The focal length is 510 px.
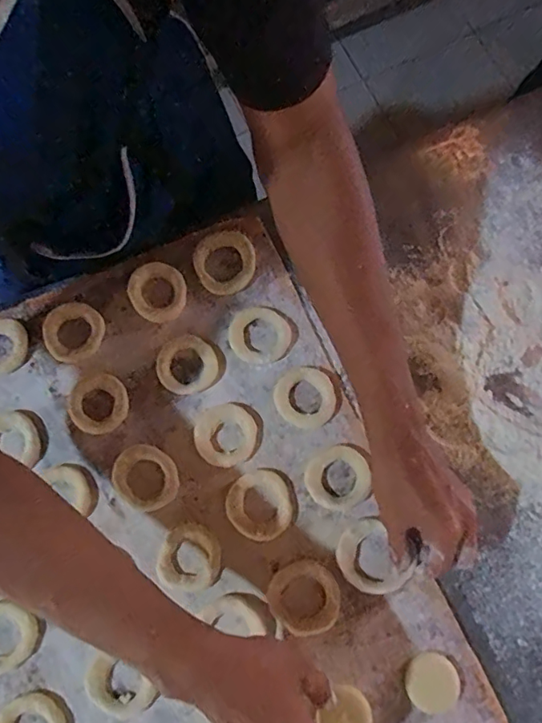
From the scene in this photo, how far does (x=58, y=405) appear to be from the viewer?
1.645ft

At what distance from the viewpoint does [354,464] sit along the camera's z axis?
480 mm

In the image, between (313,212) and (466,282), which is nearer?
(313,212)

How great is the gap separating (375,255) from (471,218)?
0.718 feet

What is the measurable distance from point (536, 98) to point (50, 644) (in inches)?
29.18

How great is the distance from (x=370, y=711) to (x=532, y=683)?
0.145 metres

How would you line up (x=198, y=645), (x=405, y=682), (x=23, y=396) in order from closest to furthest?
1. (x=198, y=645)
2. (x=405, y=682)
3. (x=23, y=396)

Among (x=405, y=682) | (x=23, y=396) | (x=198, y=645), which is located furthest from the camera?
(x=23, y=396)

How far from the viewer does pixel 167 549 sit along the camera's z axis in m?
0.467

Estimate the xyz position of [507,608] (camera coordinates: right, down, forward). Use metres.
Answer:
(0.213, 0.223, 0.462)

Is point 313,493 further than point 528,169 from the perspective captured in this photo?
No

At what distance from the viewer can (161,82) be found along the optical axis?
45.4 cm

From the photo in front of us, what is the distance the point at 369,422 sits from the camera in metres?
0.423

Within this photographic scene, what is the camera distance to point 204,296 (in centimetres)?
51.8

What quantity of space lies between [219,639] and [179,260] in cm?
34.4

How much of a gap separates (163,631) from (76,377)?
0.257m

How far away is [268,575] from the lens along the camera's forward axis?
46.5 cm

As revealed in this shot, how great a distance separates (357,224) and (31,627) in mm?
439

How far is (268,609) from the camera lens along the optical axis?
0.453 m

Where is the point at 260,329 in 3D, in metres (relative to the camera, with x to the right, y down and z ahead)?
(-0.011, -0.032, 0.510)

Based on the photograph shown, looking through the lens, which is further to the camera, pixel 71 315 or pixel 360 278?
pixel 71 315

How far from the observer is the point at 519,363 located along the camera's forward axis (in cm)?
50.7

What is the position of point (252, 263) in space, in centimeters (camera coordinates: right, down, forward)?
(-1.8, -10.1, 52.5)
